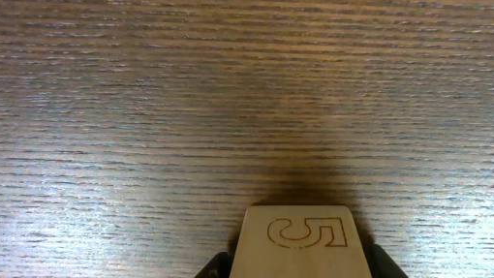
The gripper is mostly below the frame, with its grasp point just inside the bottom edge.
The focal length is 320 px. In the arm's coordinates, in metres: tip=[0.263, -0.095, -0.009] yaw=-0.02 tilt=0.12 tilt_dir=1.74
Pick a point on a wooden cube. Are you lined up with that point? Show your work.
Wooden cube: at (299, 245)
Going straight down, the gripper lands at: (286, 270)
Gap right in the picture ≈ 0.004 m
Gap up in the picture ≈ 0.017 m
Picture right, in the arm's axes = (cos(yaw), sin(yaw)) = (cos(-0.02), sin(-0.02)) = (1.000, -0.020)
Picture up, in the arm's axes = (-sin(yaw), cos(yaw)) = (0.020, 1.000)
Move = gap right × picture right + gap up × picture up = 0.004 × (1.000, -0.020) + 0.017 × (0.020, 1.000) = (0.004, 0.017) m
Goal = tip + move = (0.263, -0.095) + (0.004, 0.017) = (0.267, -0.078) m
Distance to move = √(0.004² + 0.017²) = 0.017 m
Lined up (within 0.02 m)? 0.017 < 0.02, so yes
